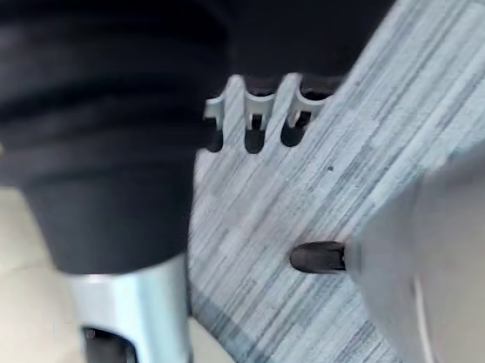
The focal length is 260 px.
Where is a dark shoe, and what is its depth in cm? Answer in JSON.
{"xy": [312, 257], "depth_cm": 52.4}
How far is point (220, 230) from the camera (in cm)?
64.0
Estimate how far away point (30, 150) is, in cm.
4.8
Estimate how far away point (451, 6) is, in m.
0.48
